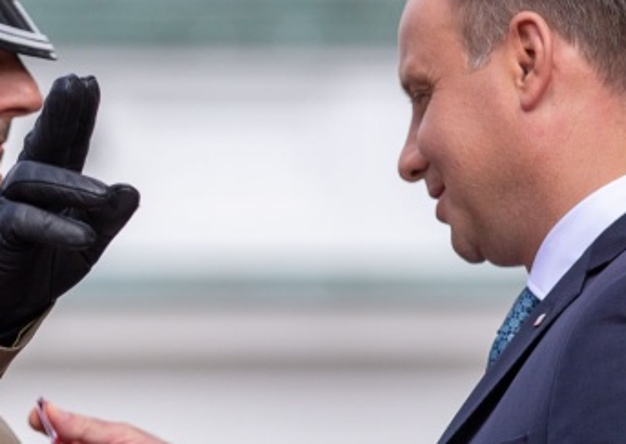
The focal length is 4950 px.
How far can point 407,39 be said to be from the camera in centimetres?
656

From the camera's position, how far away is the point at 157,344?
1605 cm

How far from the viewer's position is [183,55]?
55.2 ft

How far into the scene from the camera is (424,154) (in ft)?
21.5

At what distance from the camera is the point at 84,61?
16.8 meters

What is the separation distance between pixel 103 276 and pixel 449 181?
32.2ft

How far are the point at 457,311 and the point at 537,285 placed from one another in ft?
32.7

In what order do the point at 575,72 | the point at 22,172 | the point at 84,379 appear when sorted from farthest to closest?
the point at 84,379, the point at 575,72, the point at 22,172

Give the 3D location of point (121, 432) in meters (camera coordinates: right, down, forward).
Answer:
(-0.29, 0.32, 7.56)

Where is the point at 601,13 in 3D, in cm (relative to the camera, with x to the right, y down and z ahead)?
(36, -26, 618)

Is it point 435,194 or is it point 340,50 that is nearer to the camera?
point 435,194

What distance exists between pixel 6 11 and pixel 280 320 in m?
8.73

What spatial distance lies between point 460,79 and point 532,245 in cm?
23

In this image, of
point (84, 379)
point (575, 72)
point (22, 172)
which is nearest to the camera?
point (22, 172)

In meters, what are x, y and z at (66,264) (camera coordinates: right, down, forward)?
(-0.26, 0.04, 5.21)

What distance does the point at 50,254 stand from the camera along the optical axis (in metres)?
5.19

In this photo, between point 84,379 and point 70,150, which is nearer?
point 70,150

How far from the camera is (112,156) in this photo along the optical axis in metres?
16.6

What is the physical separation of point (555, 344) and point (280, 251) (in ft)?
34.3

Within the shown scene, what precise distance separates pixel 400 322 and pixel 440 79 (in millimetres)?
9820

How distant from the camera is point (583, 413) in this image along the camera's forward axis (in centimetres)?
564

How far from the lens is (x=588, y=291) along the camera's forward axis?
595cm
